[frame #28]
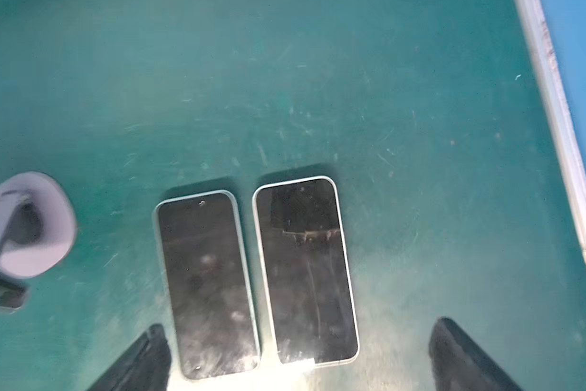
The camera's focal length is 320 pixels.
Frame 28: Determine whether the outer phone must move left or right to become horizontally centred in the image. right
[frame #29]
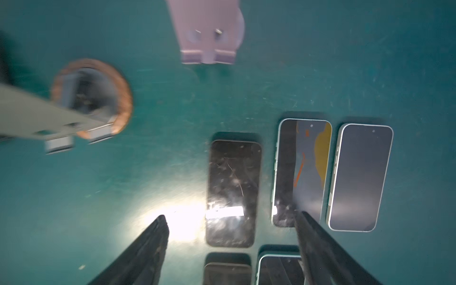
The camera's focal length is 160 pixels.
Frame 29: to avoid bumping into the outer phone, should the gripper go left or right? left
